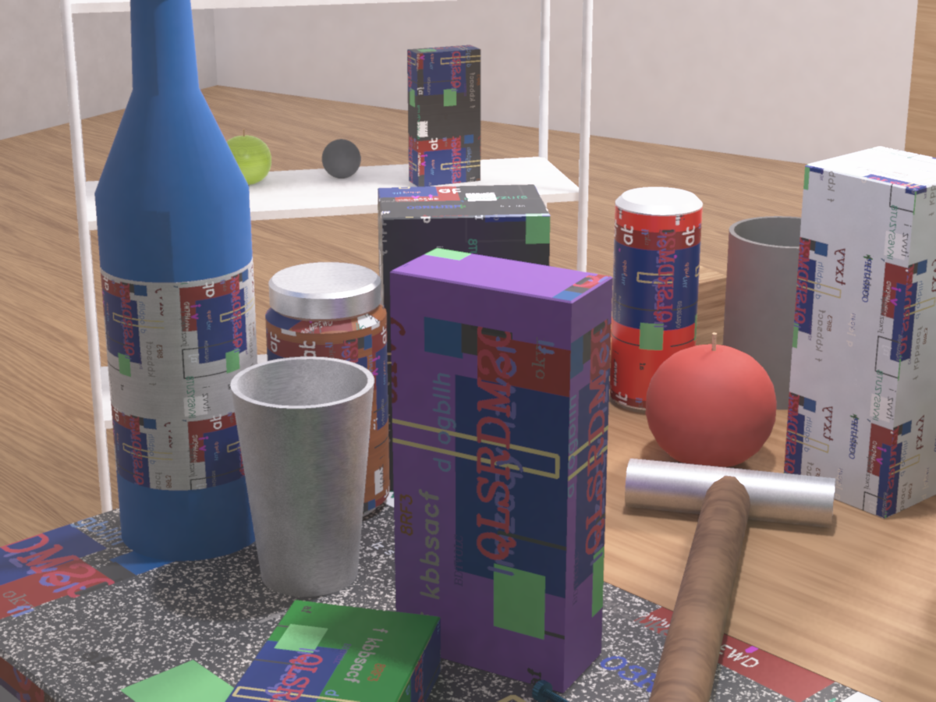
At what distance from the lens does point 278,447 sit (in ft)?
2.606

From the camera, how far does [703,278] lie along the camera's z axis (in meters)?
1.143

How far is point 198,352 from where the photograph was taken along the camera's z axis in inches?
32.63

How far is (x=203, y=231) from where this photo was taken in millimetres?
811

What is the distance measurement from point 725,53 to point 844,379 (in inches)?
153.27

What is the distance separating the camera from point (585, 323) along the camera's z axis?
0.697 meters

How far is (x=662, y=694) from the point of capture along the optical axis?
69.8 cm

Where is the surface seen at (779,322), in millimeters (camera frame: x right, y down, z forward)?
(192, -18, 1039)

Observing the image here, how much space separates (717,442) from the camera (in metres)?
0.939

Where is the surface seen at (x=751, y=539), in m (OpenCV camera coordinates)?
(0.149, 0.099, 0.887)

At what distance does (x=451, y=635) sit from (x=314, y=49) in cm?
482.1

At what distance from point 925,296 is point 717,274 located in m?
0.282

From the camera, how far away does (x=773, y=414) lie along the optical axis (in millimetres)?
955

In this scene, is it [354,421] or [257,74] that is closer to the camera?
[354,421]

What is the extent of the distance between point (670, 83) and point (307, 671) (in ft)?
13.879

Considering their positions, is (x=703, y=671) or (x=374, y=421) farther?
(x=374, y=421)

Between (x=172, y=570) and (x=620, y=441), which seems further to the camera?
(x=620, y=441)

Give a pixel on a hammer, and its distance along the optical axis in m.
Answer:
(715, 552), 0.817 m
